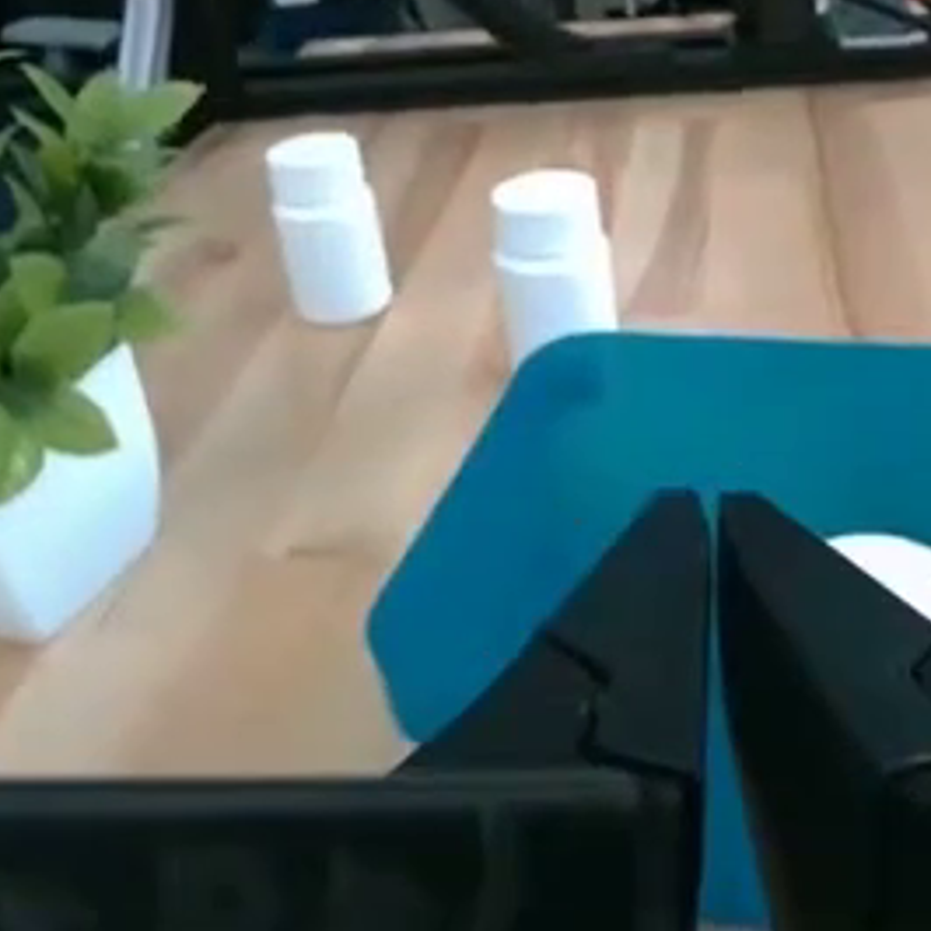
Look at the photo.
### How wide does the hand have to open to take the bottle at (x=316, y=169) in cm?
3.8cm

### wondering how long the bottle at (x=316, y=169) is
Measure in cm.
7.8cm

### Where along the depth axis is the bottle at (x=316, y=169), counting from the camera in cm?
43.7cm

